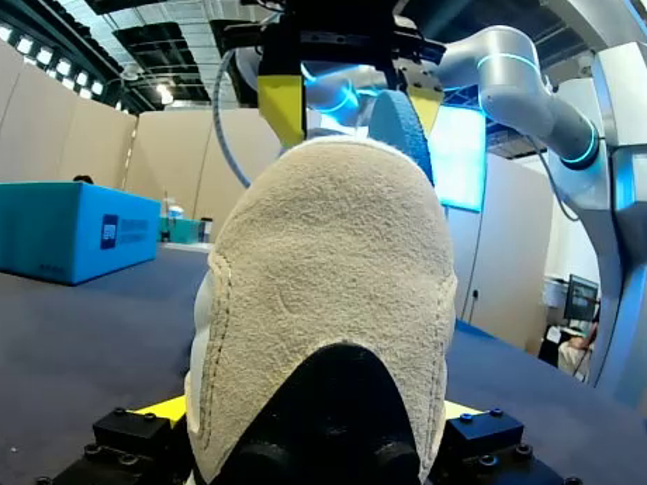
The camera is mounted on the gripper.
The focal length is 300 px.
(1) What depth would a depth sensor at the camera report for the spot at (166, 62)?
A: 3.67 meters
B: 0.97 meters
C: 2.35 meters
D: 1.51 meters
Solution: A
(2) I'm checking: the shoe near (328, 262) further than 0.2 meters from the camera?
A: No
B: Yes
Solution: A
(3) Depth estimate for the spot at (139, 94), please.
A: 2.13 meters
B: 4.30 meters
C: 0.52 meters
D: 1.05 meters
Solution: B
(4) please estimate depth for the spot at (462, 255)
A: 1.52 meters
B: 2.26 meters
Solution: B
